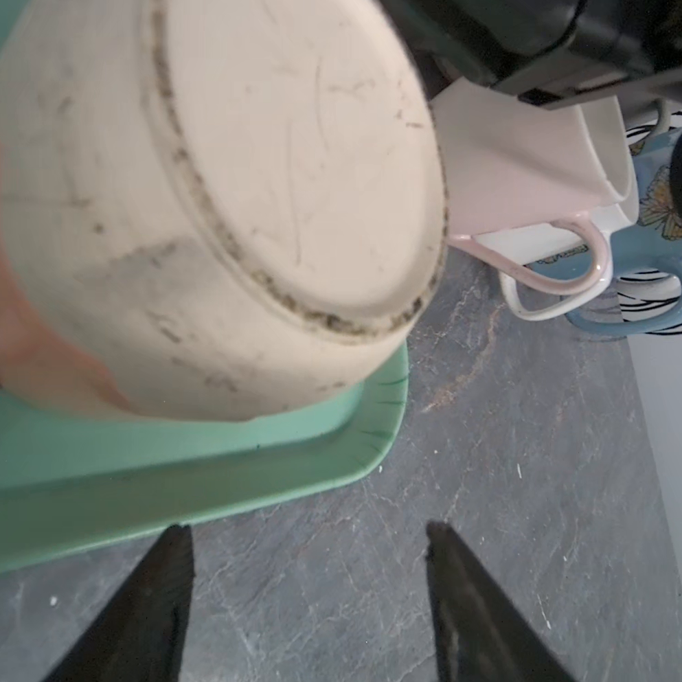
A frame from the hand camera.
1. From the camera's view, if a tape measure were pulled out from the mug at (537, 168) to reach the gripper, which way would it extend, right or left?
left
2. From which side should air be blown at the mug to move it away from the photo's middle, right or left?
left
